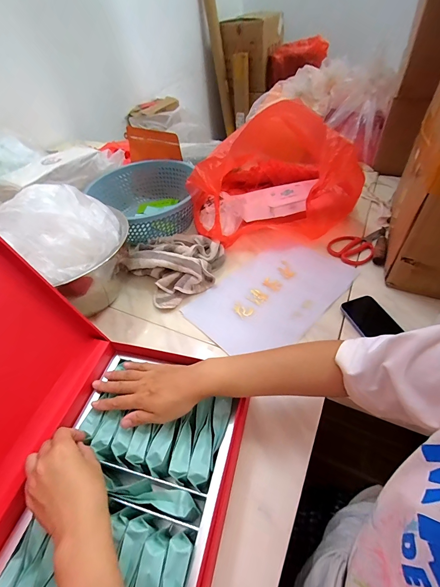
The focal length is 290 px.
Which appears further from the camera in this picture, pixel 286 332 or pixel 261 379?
pixel 286 332

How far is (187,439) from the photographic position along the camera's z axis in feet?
1.261

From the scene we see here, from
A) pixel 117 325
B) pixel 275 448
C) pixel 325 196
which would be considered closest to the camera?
pixel 275 448

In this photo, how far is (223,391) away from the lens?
37.1cm

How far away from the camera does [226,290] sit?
632mm

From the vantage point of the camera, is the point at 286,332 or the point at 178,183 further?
the point at 178,183

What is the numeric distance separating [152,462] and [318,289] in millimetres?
452

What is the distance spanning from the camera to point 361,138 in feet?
3.180

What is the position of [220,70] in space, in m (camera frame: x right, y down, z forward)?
(0.002, -1.615, 2.100)

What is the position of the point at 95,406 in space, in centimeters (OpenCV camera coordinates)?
(-17.6, 16.0, 41.0)

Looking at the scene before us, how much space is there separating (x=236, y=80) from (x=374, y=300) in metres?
2.198

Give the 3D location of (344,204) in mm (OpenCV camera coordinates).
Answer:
(300, -214, 699)

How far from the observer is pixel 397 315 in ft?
1.774

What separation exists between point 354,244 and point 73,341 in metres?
0.640

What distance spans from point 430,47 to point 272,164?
40.3cm

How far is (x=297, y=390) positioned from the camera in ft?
1.222

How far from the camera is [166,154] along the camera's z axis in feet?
2.782

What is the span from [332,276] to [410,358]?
0.368 m

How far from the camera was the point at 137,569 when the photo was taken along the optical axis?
30.0cm

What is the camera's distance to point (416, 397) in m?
0.293

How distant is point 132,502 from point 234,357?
20.8 cm

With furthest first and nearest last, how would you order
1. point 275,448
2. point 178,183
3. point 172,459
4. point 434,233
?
point 178,183 → point 434,233 → point 275,448 → point 172,459

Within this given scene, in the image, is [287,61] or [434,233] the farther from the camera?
[287,61]
